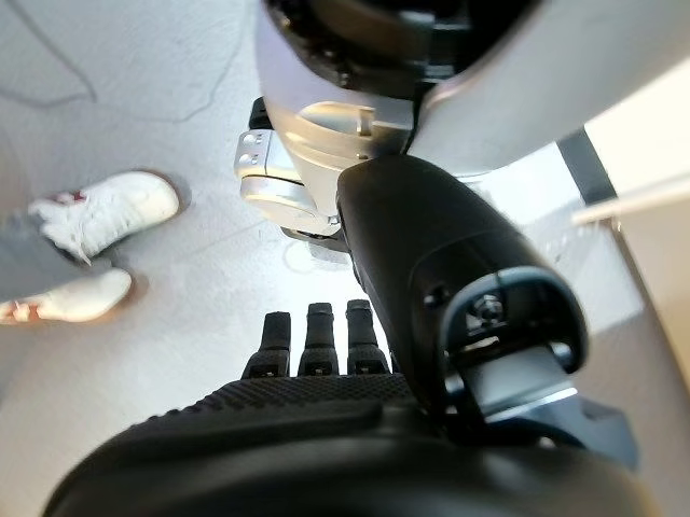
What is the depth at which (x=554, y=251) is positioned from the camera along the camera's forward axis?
79.9cm

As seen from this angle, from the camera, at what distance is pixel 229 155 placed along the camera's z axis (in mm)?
763

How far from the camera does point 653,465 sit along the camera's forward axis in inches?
30.12

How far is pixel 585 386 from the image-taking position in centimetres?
78.1

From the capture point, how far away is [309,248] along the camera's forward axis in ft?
2.467

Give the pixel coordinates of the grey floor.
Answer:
(141, 86)

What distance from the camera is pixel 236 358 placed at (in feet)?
2.338

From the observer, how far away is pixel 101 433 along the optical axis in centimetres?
67.3
